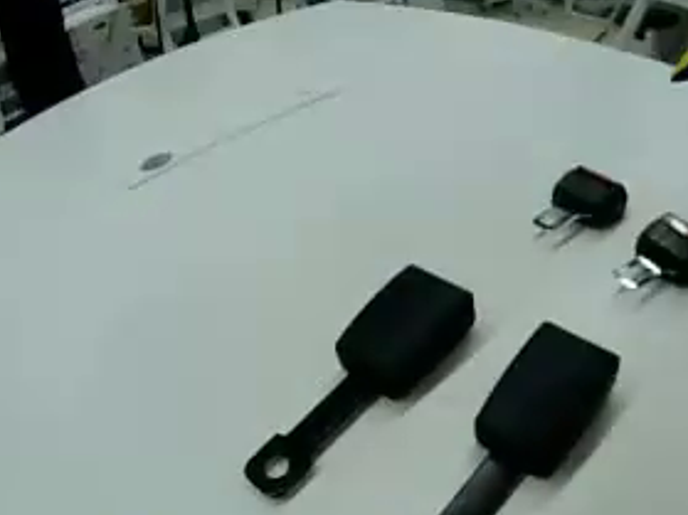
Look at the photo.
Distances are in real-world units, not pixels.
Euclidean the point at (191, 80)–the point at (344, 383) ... 67.3 centimeters.
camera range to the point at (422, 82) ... 66.7 centimeters.
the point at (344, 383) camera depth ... 28.6 centimeters.
